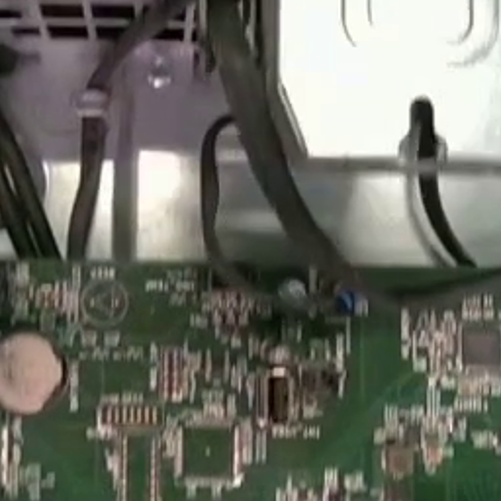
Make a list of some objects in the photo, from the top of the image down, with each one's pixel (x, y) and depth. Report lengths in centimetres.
1. black cable: [427, 141]; 13.2 cm
2. black cable: [210, 190]; 21.6 cm

